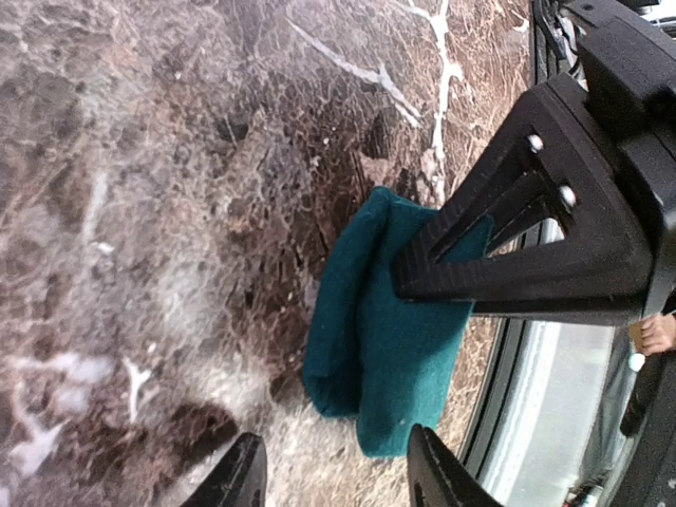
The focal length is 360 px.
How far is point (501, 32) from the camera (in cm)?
21.5
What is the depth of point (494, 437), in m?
0.21
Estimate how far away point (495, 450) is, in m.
0.21
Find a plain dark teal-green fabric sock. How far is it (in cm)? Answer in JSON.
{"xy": [381, 354], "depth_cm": 10.8}
